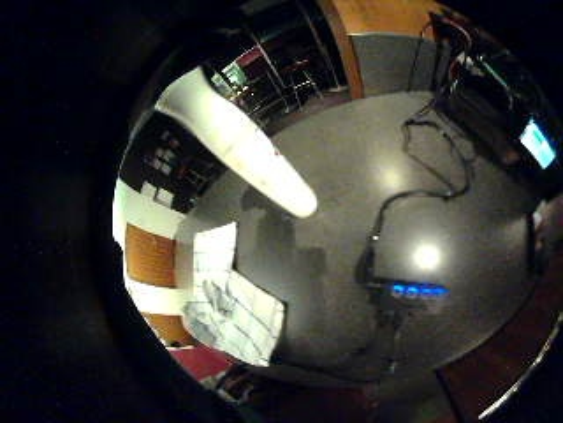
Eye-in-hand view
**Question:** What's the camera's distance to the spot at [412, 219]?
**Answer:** Around 8.3 inches

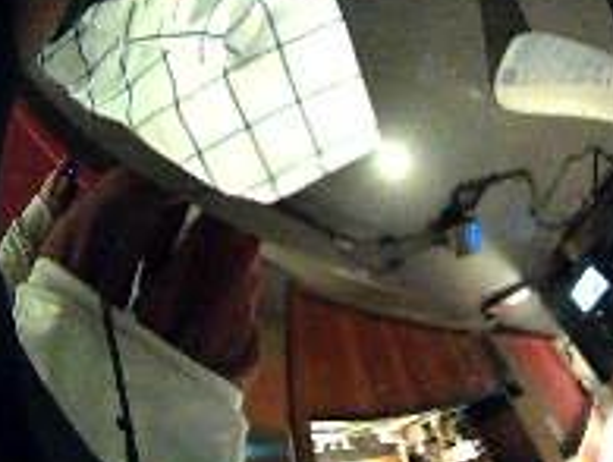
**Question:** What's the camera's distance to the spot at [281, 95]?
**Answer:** Around 8.9 inches

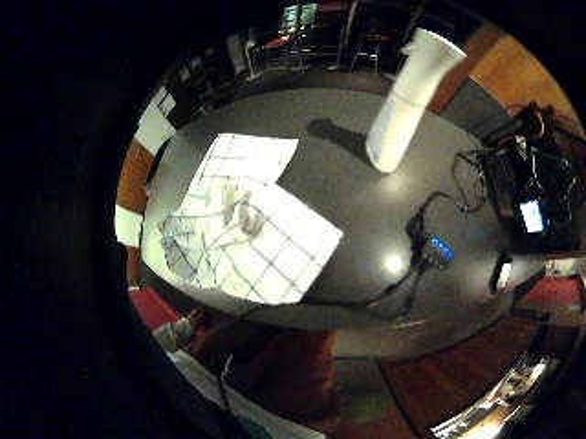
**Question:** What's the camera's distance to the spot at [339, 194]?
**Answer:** Around 11.7 inches

